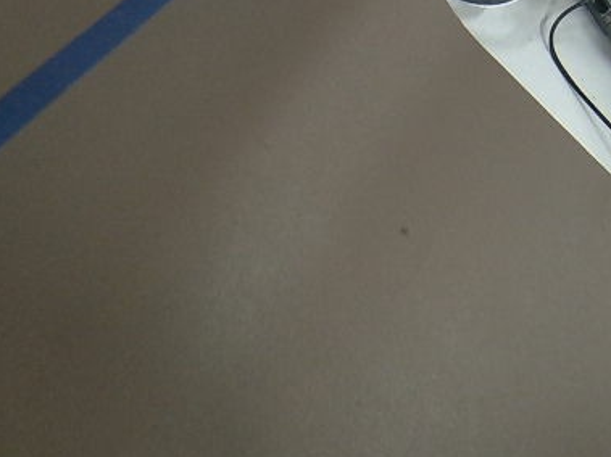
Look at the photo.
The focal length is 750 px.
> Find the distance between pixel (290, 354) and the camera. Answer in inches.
Approximately 9.3 inches.
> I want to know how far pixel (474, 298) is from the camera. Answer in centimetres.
Approximately 28.4 centimetres.
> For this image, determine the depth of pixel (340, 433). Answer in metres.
Approximately 0.233 metres.
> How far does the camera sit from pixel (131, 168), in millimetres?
Approximately 236 millimetres.
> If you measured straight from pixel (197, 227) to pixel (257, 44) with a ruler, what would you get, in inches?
Approximately 3.2 inches.
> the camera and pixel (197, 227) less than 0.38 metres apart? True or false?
True.
